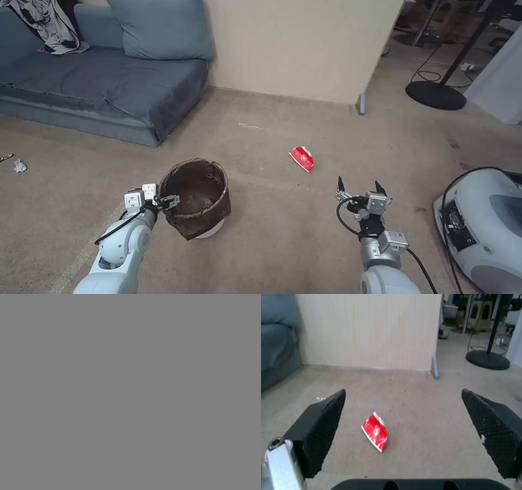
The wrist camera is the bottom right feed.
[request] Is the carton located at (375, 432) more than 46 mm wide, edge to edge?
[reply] Yes
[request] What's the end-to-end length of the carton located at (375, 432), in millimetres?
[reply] 129 mm
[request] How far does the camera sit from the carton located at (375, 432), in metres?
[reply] 0.601 m
